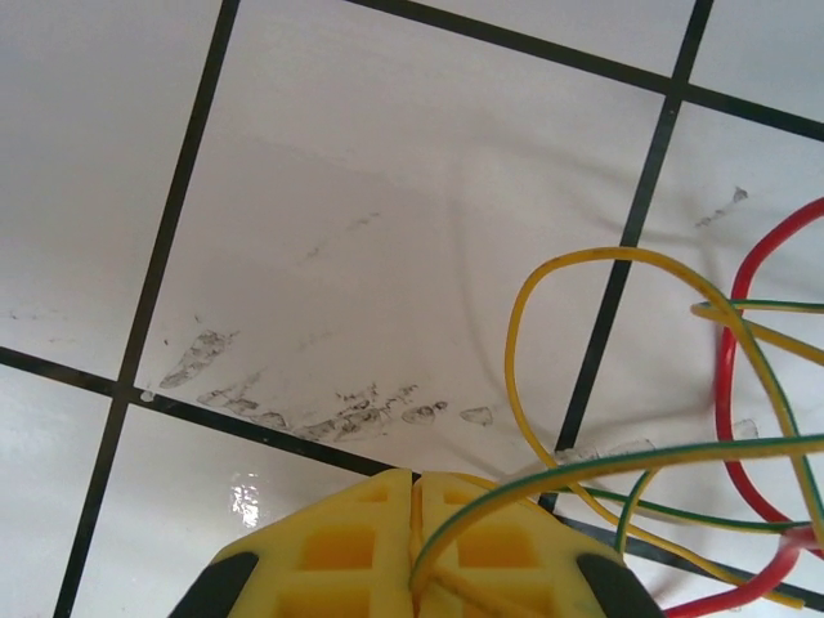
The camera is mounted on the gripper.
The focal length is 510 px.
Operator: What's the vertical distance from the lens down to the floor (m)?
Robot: The camera is at 0.113 m.
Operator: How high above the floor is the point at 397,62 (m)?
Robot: Its height is 0.000 m.
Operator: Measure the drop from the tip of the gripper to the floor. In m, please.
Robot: I'd estimate 0.021 m.
